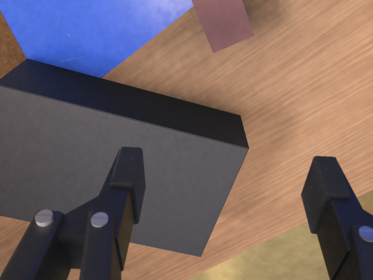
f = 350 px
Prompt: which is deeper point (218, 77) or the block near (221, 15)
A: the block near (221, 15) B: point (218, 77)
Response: B

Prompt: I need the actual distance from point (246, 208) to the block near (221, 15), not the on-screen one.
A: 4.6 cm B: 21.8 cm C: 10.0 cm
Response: B

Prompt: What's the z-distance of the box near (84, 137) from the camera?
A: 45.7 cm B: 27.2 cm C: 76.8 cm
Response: B

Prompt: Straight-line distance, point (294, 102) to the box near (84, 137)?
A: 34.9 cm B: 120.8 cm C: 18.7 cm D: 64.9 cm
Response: C

